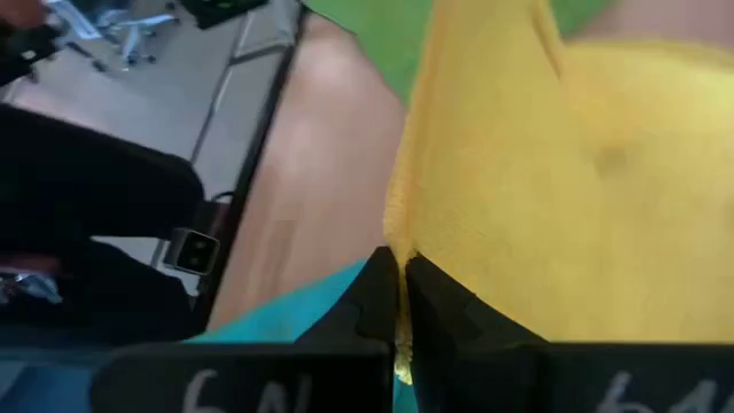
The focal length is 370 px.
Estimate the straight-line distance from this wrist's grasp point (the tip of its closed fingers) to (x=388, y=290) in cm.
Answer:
3.3

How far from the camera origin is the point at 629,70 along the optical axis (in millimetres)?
198

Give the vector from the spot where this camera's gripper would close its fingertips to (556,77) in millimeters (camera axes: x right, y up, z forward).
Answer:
(89, 85, 85)

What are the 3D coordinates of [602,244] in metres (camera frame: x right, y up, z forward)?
(0.126, -0.021, 0.198)

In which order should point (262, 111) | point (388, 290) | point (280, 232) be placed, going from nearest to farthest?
point (388, 290), point (280, 232), point (262, 111)

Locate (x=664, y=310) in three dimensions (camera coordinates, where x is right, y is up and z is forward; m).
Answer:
(0.152, -0.054, 0.189)

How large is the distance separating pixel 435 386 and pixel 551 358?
42mm

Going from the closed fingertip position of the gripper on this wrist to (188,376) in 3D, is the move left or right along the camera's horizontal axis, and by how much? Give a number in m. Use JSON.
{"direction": "left", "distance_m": 0.027}

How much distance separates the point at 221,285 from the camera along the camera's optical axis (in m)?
0.430

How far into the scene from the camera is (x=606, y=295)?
0.192 metres

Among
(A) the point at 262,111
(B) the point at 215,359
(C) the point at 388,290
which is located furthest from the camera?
(A) the point at 262,111

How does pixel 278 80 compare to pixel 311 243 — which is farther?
pixel 278 80

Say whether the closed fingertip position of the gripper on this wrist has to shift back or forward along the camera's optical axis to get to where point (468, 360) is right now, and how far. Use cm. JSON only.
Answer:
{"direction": "back", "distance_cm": 5.2}

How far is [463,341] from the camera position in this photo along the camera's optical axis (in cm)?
6.0

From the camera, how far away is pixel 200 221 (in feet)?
1.390

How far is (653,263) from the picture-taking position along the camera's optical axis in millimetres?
198

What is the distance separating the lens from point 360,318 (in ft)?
0.213

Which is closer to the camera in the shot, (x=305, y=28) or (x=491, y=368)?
(x=491, y=368)

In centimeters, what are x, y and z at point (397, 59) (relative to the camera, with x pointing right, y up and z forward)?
(3.3, 15.7, 40.2)

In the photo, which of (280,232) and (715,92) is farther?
(280,232)

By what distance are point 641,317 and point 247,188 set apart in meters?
0.407

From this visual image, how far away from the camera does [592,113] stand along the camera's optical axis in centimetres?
20.3

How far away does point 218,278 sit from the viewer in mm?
429

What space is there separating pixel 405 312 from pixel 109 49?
3670 millimetres

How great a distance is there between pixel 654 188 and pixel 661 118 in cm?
3.8

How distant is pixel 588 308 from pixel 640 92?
0.119m

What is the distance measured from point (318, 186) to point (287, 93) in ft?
0.541
